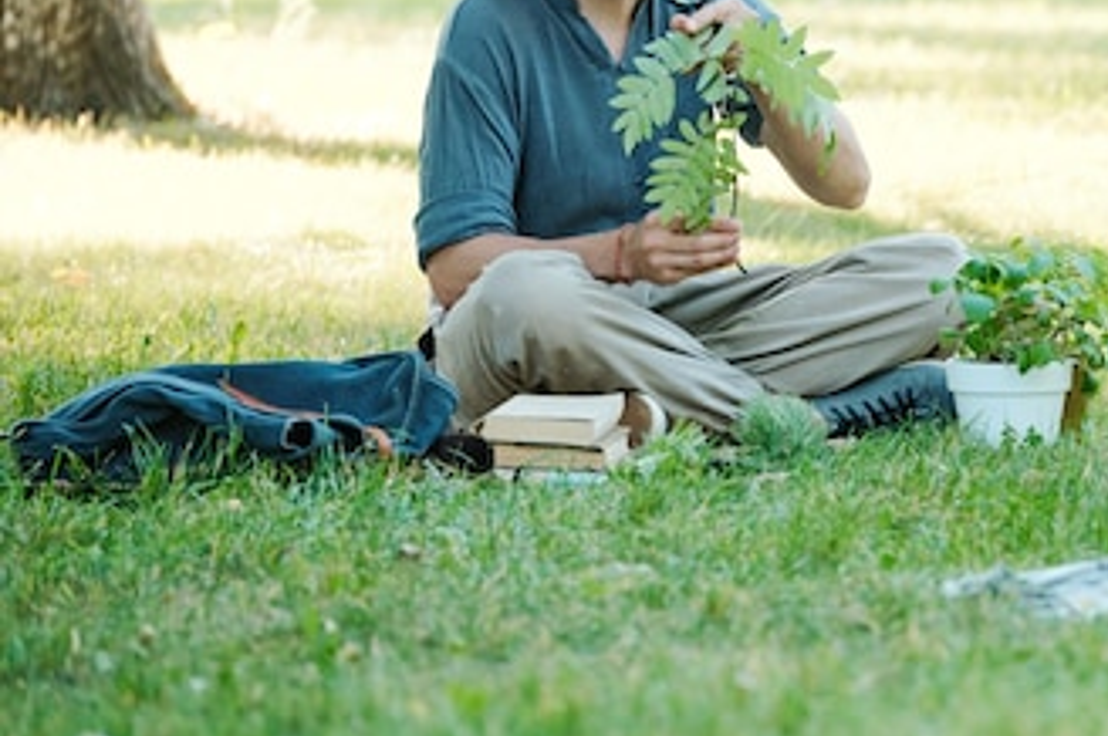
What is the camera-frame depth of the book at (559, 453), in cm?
1169.5
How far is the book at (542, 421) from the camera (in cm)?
1172.7
